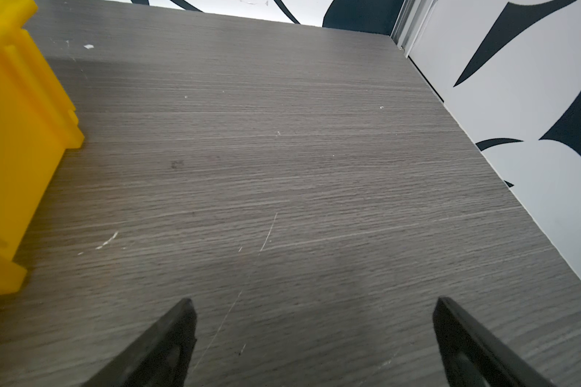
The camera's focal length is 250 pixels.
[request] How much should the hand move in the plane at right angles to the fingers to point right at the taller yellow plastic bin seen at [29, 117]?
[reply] Left by 0.160 metres, up by 0.050 metres.
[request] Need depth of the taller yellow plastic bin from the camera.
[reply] About 0.138 metres.
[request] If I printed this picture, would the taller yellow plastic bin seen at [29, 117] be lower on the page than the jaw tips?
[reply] No.
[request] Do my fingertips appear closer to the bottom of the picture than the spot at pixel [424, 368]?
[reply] No.
